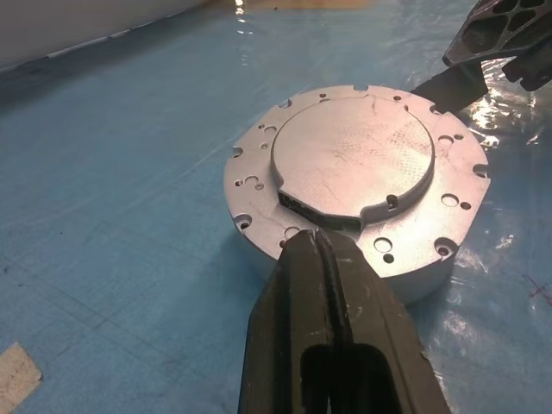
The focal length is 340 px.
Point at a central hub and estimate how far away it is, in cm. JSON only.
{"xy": [354, 159], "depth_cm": 11.8}
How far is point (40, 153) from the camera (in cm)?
24.7
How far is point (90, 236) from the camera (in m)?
0.170
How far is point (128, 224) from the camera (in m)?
0.173
